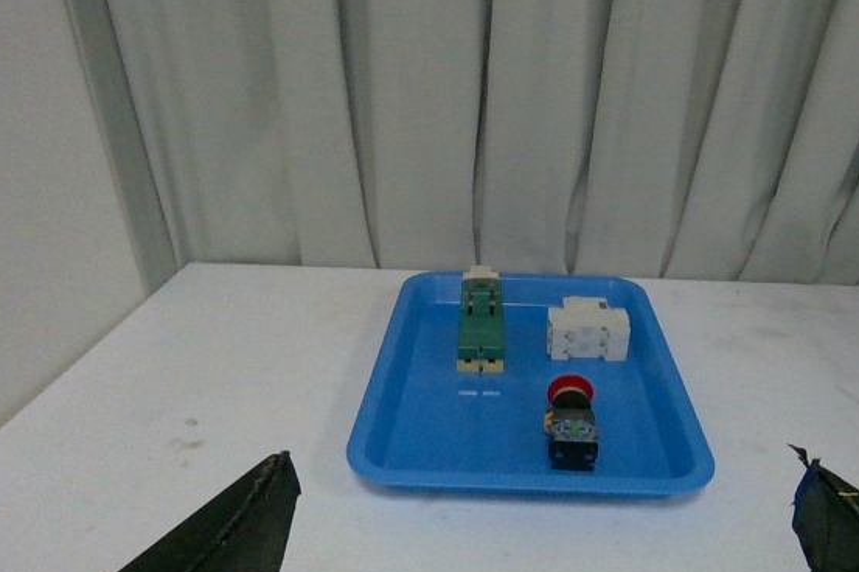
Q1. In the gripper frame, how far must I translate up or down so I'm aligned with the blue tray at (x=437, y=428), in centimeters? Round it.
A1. 25 centimeters down

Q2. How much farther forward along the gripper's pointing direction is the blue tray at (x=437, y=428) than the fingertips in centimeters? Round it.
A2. roughly 32 centimeters

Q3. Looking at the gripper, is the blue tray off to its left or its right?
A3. left

